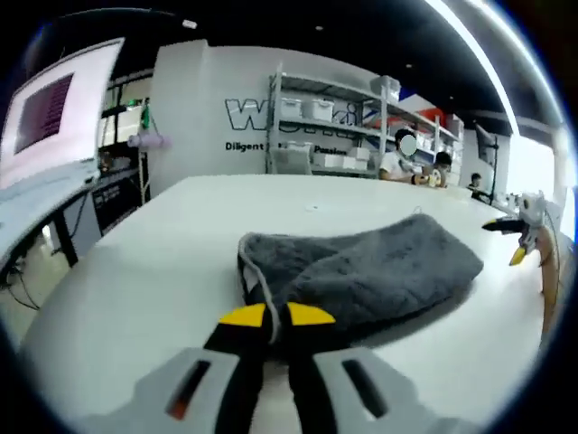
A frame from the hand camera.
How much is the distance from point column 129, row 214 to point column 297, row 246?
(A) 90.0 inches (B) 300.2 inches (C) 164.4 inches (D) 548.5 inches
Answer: (A)
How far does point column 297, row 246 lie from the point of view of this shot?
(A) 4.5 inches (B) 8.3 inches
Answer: (B)
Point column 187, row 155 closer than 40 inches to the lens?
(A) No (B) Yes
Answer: (A)
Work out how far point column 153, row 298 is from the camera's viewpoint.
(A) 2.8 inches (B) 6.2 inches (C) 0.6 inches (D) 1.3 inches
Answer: (B)
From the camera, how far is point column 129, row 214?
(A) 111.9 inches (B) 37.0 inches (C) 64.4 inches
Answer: (C)
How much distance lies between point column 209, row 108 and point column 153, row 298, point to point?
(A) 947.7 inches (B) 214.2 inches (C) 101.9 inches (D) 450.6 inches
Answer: (C)
